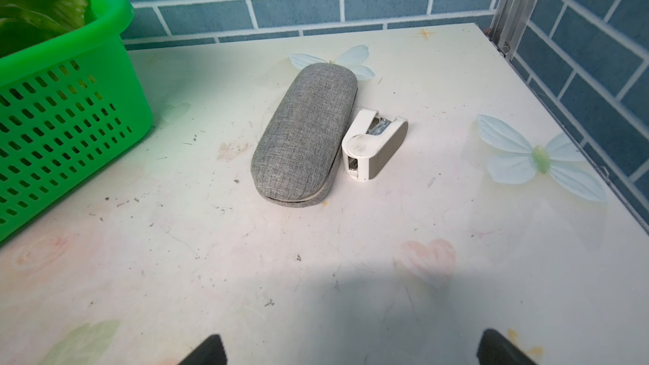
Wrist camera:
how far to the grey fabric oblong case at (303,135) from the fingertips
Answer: 5.6 inches
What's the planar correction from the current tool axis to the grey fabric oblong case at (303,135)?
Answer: 1.3 inches left / 1.5 inches up
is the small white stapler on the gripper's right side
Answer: Yes
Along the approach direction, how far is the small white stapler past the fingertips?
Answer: 5.3 inches
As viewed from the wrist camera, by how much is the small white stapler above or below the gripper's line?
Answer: 1.2 inches up
